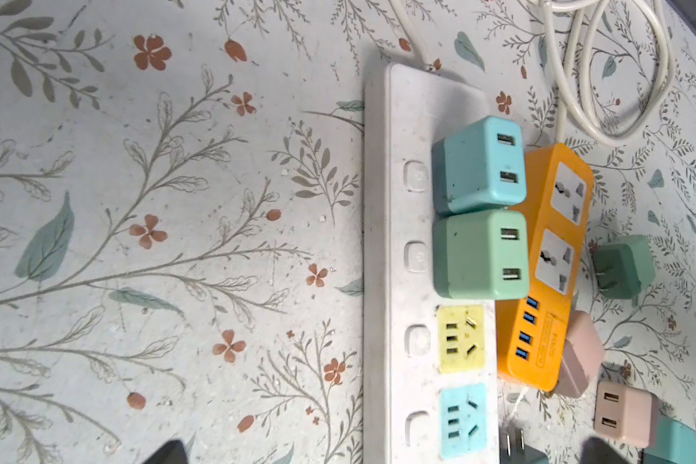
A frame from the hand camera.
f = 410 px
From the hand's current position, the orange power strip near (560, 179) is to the right.
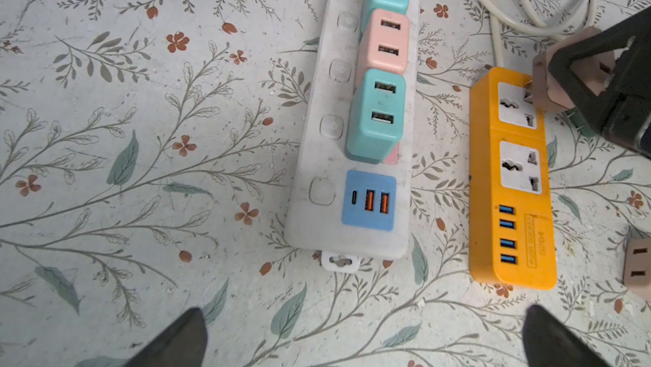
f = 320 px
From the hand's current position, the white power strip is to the left.
